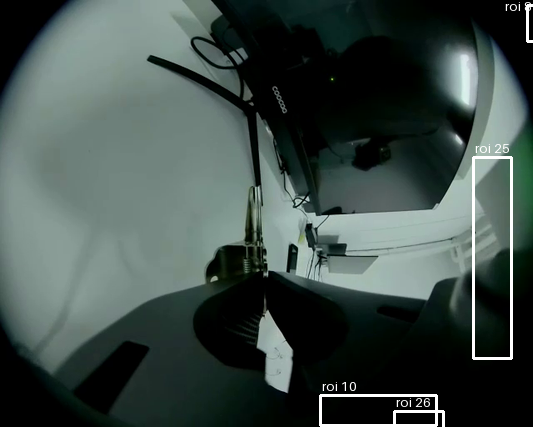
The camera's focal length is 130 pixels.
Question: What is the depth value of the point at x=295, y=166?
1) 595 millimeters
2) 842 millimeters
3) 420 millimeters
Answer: 3

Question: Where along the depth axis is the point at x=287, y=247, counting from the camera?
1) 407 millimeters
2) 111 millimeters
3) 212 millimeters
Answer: 1

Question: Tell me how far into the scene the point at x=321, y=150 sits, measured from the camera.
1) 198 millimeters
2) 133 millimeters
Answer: 1

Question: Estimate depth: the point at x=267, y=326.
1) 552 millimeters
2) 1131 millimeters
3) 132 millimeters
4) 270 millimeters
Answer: 4

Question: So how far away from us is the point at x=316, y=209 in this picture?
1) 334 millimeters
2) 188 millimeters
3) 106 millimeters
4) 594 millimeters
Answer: 1

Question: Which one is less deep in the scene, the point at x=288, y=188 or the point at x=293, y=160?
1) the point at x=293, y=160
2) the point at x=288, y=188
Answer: 1

